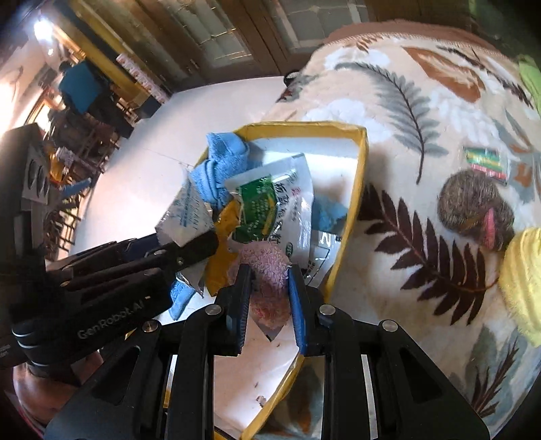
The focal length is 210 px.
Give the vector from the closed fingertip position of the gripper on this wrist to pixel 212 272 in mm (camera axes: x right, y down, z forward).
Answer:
(-51, 8, 49)

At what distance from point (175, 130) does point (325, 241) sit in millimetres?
1633

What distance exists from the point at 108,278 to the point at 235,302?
0.208 feet

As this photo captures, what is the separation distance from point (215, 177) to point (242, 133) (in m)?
0.063

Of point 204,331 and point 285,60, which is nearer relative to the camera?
point 204,331

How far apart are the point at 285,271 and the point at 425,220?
126 millimetres

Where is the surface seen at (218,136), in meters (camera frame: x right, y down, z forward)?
(-0.054, -0.093, 0.210)

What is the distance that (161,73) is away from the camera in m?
1.676

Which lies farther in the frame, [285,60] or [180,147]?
[180,147]

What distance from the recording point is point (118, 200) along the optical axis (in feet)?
4.687

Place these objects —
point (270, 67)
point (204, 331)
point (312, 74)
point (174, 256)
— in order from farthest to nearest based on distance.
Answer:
point (270, 67), point (312, 74), point (174, 256), point (204, 331)

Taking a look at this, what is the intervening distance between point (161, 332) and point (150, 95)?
8.818 ft

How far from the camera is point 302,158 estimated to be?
14.1 cm

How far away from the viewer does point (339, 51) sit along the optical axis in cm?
26.3

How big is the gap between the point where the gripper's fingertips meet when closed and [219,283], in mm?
70

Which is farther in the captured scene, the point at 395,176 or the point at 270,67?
the point at 270,67

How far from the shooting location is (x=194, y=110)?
1.404m

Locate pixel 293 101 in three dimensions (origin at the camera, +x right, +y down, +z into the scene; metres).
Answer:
(0.035, -0.169, 0.257)

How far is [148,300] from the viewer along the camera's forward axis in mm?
70

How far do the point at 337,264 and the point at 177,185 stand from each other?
43.11 inches

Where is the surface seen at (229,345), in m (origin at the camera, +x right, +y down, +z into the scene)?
(-0.014, 0.045, 0.067)

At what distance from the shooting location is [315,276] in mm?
134

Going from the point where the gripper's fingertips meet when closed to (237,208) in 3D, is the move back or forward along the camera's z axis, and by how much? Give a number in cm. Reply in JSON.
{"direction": "forward", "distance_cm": 5.3}

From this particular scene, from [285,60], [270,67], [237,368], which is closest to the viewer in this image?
[237,368]

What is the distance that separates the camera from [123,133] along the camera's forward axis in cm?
206.2

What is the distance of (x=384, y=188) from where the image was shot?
0.531ft

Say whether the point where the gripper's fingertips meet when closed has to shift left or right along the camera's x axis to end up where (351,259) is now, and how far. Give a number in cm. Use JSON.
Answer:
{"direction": "right", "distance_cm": 6.4}
